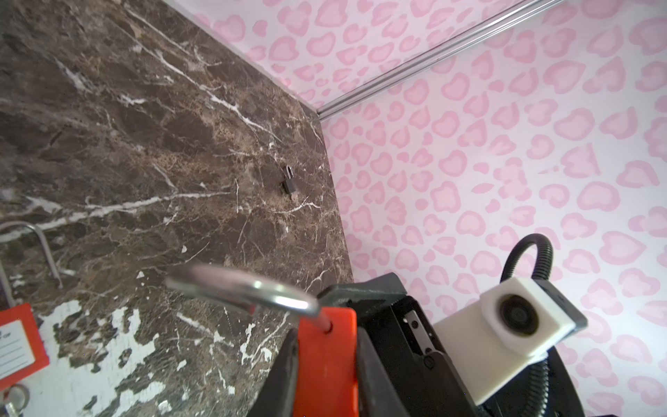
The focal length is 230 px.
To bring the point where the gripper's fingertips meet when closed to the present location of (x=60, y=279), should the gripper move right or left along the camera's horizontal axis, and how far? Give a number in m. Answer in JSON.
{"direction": "left", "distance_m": 0.217}

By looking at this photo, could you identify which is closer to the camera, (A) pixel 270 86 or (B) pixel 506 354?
(B) pixel 506 354

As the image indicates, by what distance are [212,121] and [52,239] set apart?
0.798ft

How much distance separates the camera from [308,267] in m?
0.525

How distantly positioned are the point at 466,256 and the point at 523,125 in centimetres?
35.3

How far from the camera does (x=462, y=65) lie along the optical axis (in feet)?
2.157

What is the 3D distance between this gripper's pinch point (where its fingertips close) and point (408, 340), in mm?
125

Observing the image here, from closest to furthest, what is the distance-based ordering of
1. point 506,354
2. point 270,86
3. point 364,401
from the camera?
point 364,401
point 506,354
point 270,86

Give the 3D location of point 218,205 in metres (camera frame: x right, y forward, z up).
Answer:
(-0.159, 0.350, 0.003)

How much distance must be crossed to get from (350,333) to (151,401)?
0.881ft

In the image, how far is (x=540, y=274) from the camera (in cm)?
15.1

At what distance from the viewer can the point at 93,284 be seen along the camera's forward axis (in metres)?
0.212

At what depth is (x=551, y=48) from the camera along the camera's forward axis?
0.575 m

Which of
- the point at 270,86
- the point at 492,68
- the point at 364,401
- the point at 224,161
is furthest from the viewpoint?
the point at 492,68

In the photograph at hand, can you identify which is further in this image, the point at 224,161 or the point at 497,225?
the point at 497,225

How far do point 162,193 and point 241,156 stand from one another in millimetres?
159

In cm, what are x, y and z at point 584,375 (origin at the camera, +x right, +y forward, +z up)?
(62.6, 56.0, -37.5)

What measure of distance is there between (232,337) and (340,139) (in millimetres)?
668

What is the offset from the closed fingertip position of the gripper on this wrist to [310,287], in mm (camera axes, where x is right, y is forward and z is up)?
(-31, 415, -111)

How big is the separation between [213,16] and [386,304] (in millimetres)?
533

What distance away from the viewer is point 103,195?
23.3 centimetres

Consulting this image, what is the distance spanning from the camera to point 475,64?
0.644 meters

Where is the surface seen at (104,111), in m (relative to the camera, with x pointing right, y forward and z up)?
(-0.236, 0.250, 0.097)

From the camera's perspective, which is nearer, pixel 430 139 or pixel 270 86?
pixel 270 86

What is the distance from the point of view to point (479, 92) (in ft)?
2.108

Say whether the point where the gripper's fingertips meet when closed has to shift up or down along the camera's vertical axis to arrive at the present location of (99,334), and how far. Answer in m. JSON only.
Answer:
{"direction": "down", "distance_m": 0.055}

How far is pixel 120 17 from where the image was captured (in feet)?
0.945
